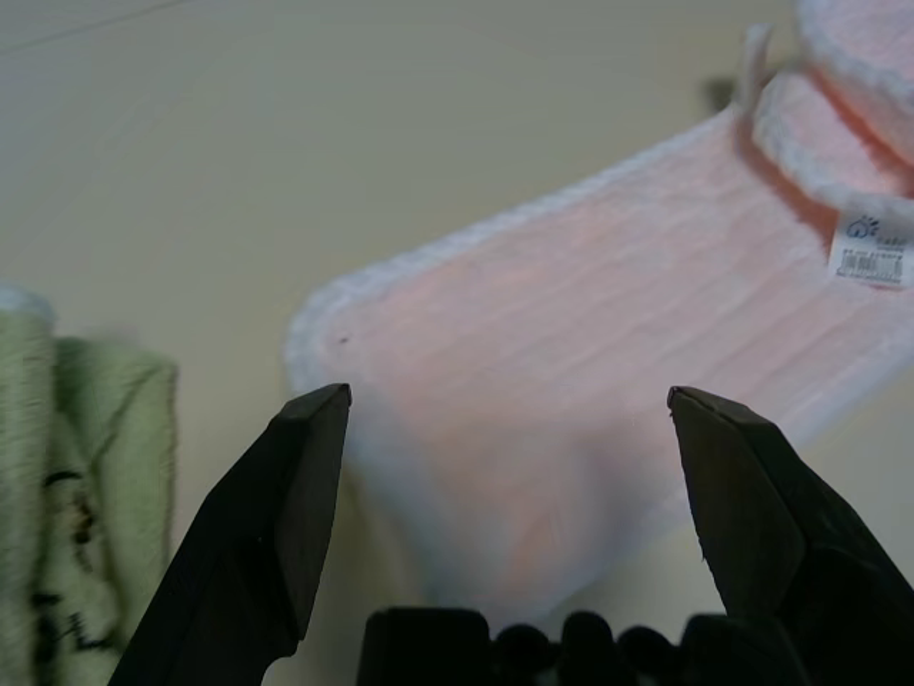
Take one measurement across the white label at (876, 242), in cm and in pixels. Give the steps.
Physical size ≈ 2.3 cm
Edge pixels: (868, 283), (881, 220)
Size in pixels = √((881 − 868)² + (283 − 220)²) = 64 px
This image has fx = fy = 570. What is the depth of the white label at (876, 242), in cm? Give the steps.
Distance = focal length × physical size ÷ size in pixels = 570 × 2.3 ÷ 64 = 20.5 cm
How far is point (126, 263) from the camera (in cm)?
24.2
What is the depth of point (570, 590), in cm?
17.9
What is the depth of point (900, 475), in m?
0.192
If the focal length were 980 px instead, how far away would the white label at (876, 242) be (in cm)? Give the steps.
Distance = focal length × physical size ÷ size in pixels = 980 × 2.3 ÷ 64 = 35.2 cm
